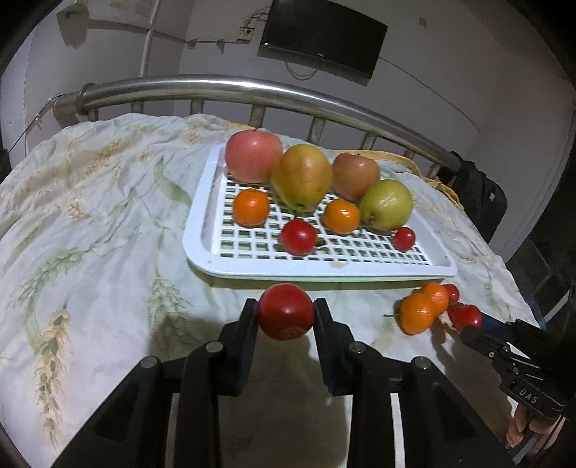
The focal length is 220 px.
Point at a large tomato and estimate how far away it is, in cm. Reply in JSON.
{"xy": [285, 311], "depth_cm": 10.3}
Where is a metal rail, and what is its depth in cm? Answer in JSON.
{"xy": [252, 88], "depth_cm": 36.0}
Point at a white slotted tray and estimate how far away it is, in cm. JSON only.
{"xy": [230, 265], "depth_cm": 14.5}
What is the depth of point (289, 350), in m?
0.14
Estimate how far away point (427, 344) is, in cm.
17.1
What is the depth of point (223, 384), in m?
0.07
